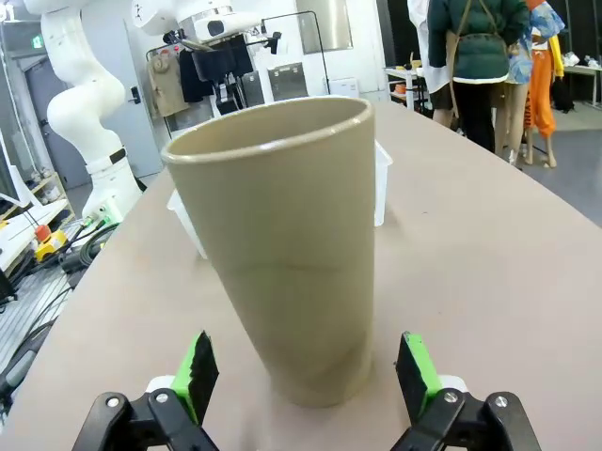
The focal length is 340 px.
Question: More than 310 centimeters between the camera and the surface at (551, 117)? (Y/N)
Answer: N.

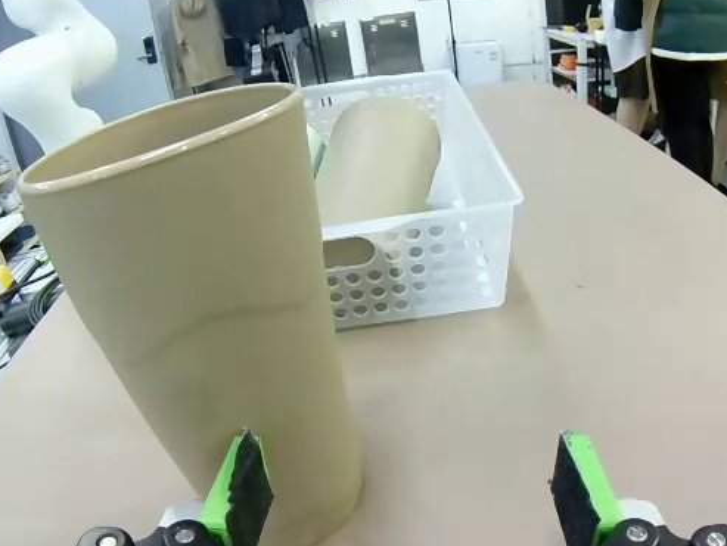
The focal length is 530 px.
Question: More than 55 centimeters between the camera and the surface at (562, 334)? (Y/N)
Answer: N.

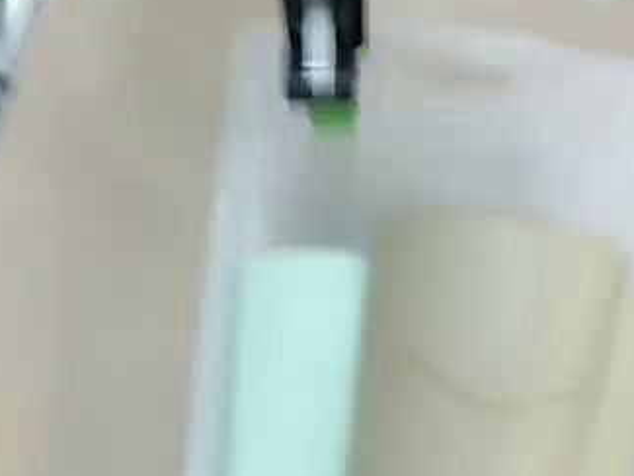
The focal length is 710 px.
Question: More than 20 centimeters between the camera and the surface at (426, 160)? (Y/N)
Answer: Y.

